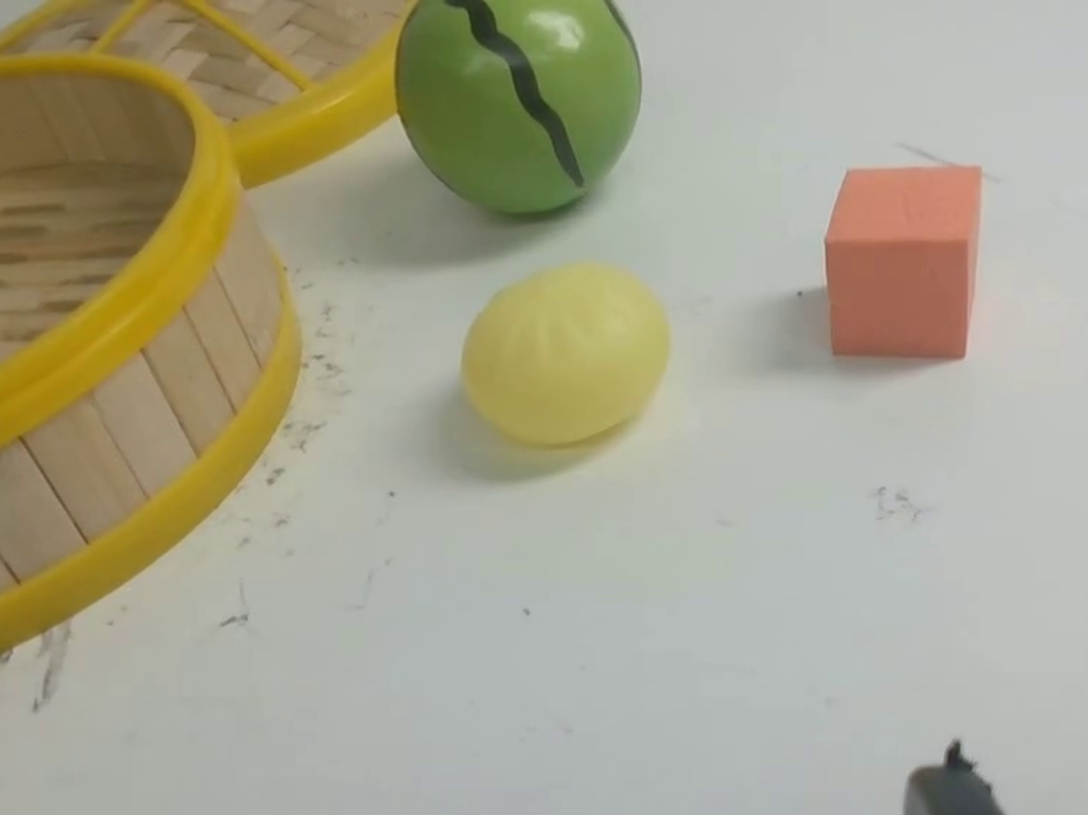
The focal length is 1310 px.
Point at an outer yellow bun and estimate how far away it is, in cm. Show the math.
Location: (572, 335)
Edges: (466, 388), (666, 321)
Size in the image = sqrt((666 - 466)**2 + (388 - 321)**2) = 211 px
True size ~ 5.1 cm
Depth = focal length * true size / size in the image = 1310 * 5.1 / 211 = 31.7 cm
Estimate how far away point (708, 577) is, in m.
0.291
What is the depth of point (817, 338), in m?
0.341
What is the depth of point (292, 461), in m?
0.357
